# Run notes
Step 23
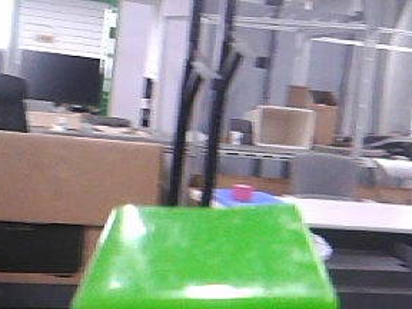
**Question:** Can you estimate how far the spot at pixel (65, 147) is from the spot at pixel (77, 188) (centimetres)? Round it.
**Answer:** 6 centimetres

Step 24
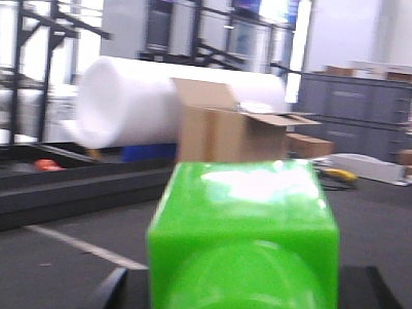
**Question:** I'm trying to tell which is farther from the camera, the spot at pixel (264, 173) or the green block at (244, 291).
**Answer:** the spot at pixel (264, 173)

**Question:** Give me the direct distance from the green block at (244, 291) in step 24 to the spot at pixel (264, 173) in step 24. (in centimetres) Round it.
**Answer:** 4 centimetres

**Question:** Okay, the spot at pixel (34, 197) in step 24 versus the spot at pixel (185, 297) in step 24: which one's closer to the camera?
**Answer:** the spot at pixel (185, 297) in step 24

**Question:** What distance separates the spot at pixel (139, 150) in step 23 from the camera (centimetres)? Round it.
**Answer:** 113 centimetres

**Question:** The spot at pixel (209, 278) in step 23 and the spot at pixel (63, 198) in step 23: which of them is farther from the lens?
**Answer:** the spot at pixel (63, 198) in step 23

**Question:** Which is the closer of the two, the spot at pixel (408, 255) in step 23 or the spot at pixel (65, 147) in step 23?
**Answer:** the spot at pixel (65, 147) in step 23

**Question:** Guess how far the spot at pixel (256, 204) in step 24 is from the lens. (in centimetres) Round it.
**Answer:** 11 centimetres

